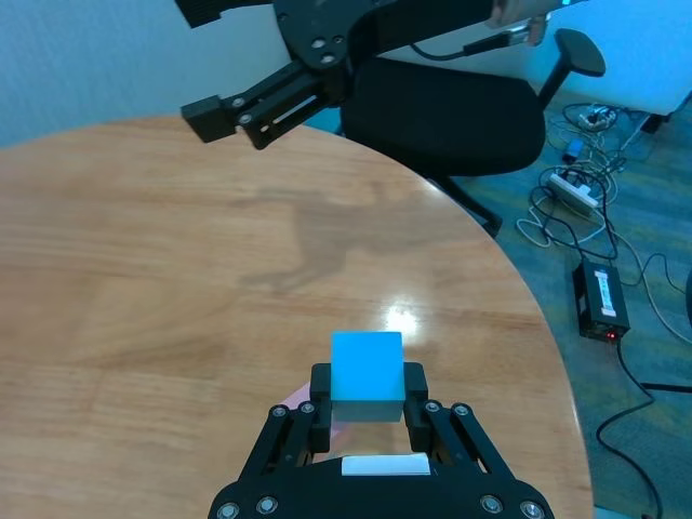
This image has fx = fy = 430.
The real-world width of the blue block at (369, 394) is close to 1.1 in.
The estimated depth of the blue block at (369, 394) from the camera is 6.5 in.
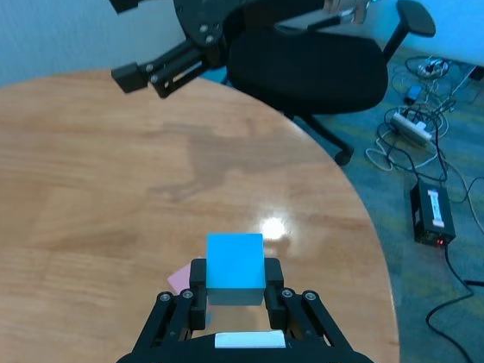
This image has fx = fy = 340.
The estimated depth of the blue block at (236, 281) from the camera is 6.5 in.
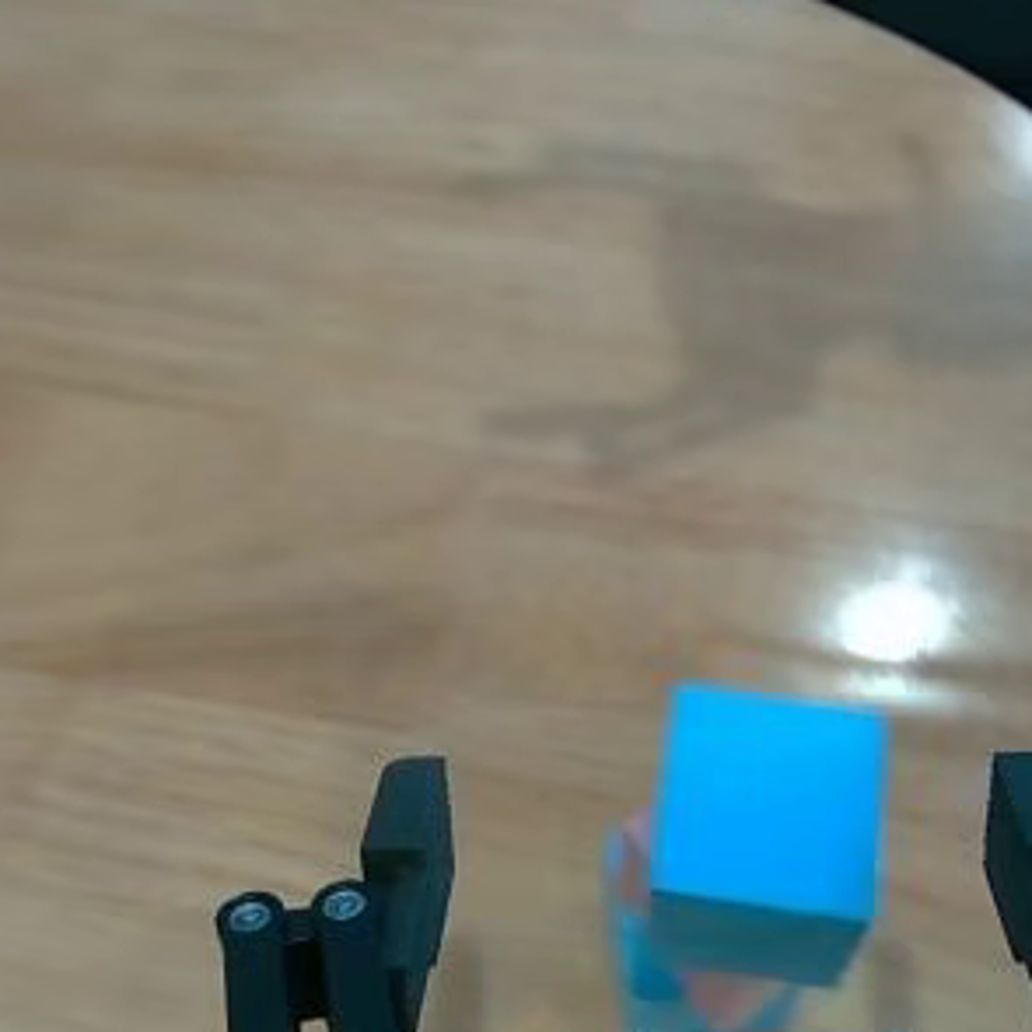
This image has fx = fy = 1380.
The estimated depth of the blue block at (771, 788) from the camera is 7.3 in.
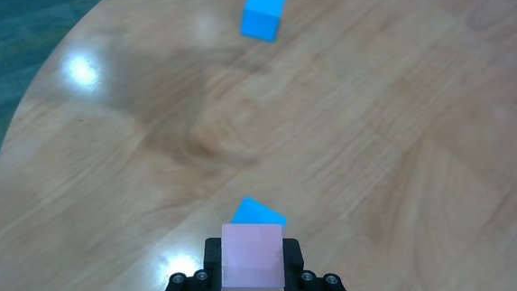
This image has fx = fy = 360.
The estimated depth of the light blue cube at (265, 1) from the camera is 11.5 in.
